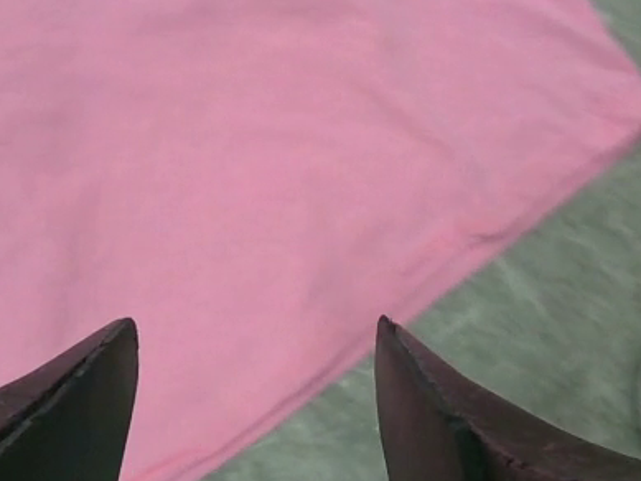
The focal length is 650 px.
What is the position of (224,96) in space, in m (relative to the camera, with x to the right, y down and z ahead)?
(-0.044, -0.066, 0.299)

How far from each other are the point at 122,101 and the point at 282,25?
0.082 metres

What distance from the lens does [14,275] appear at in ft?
0.936

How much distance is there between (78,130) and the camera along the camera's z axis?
0.943ft

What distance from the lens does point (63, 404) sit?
0.314 feet

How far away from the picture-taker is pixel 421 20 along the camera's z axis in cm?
31.3

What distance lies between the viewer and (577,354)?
1.093 ft

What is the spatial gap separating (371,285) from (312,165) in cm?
6.4

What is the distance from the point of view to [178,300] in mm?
298

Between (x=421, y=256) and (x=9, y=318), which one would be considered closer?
(x=9, y=318)

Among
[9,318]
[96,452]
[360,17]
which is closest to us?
[96,452]

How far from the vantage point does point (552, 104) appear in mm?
326

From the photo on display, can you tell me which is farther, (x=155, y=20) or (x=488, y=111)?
(x=488, y=111)

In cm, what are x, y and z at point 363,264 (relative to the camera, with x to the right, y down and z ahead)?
(2.0, 1.2, 31.3)

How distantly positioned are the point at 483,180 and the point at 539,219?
3.5 centimetres

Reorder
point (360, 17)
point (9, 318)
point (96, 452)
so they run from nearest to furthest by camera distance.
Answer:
1. point (96, 452)
2. point (9, 318)
3. point (360, 17)

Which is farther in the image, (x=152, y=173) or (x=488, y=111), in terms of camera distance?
(x=488, y=111)

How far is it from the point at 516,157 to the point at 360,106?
0.081 m

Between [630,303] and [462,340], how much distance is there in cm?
9.0

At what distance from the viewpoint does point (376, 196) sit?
313 millimetres

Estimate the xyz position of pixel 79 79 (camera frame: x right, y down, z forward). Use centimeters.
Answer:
(-10.8, -7.2, 28.7)

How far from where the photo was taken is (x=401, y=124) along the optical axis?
1.029 feet

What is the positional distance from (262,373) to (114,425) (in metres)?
0.184
